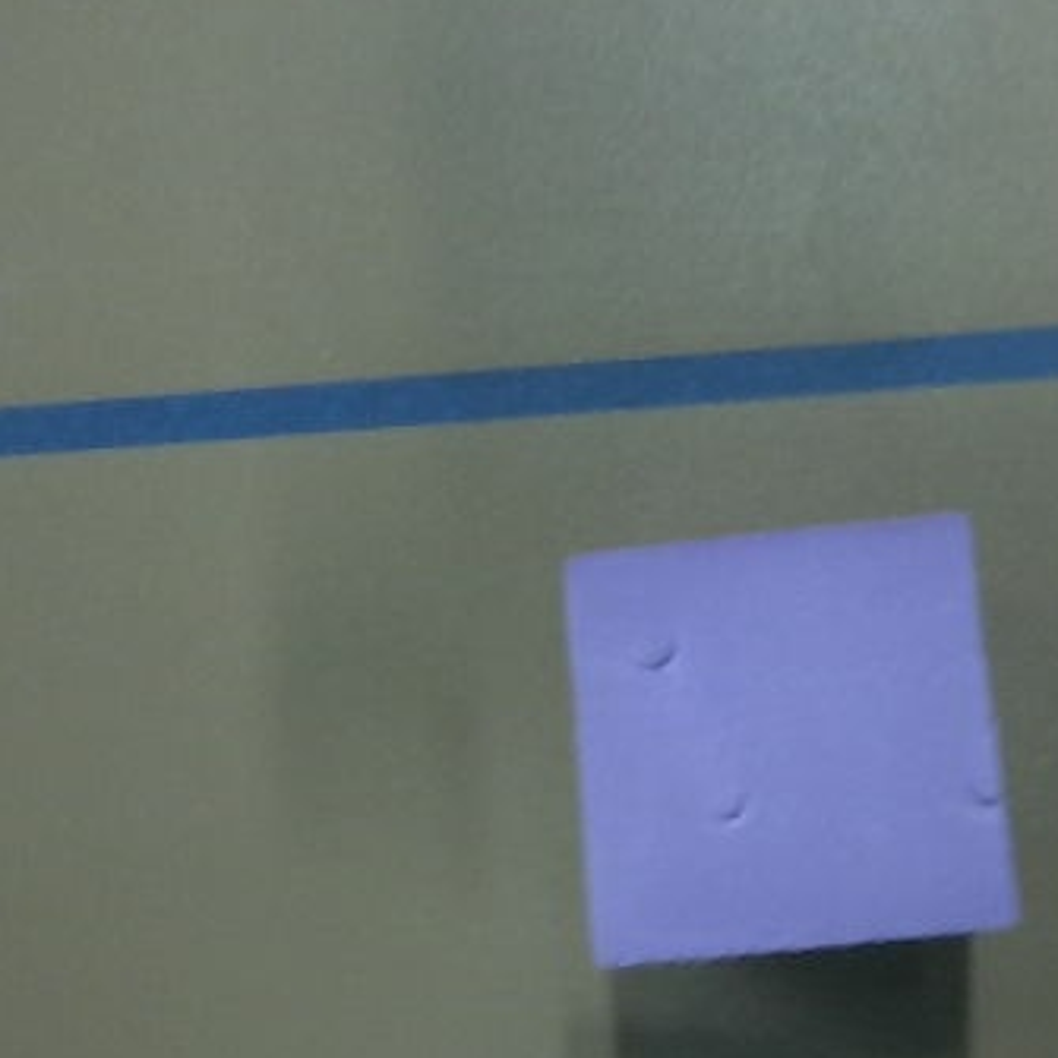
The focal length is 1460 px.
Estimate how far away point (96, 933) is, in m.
0.277
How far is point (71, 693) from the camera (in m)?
0.284
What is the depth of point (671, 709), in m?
0.215
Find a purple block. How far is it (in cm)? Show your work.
Pixel: (781, 690)
Edges: (580, 762), (992, 719)
Span in the image = √((992 − 580)² + (762 − 719)²) = 414 px
Physical span ≈ 6.0 cm
Distance = focal length × physical span / span in the image = 1460 × 6.0 / 414 = 21.2 cm
